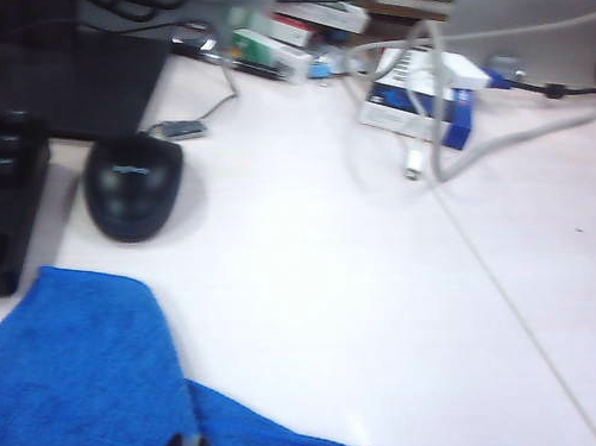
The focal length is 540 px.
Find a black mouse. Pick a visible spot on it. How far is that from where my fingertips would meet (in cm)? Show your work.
Where the fingertips would meet: pixel (189, 443), depth ≈ 9.5 cm
Black mouse: pixel (132, 171), depth ≈ 32.2 cm
Forward = object depth − fingertip depth = 32.2 − 9.5 = 22.7 cm
Right of the fingertips ≈ -5.6 cm
Down from the fingertips ≈ -7.1 cm
Total distance = √(forward² + right² + down²) = √(22.7² + (-5.6)² + (-7.1)²) = 24.4 cm
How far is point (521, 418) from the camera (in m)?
0.26
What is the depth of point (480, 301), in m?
0.32
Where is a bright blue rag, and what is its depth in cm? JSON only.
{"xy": [56, 414], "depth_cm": 21.6}
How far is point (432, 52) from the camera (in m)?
0.60
